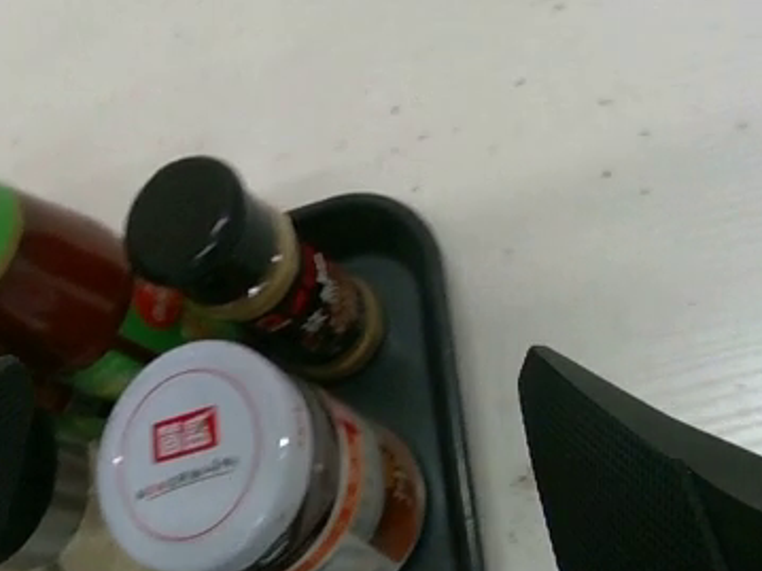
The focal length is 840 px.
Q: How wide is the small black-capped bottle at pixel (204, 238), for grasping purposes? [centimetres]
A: 3.6 centimeters
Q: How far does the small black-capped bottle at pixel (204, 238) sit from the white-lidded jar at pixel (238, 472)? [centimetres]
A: 6.4 centimeters
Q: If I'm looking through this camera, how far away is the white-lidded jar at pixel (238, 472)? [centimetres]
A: 20.7 centimeters
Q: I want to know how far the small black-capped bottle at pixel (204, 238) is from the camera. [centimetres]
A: 23.1 centimeters
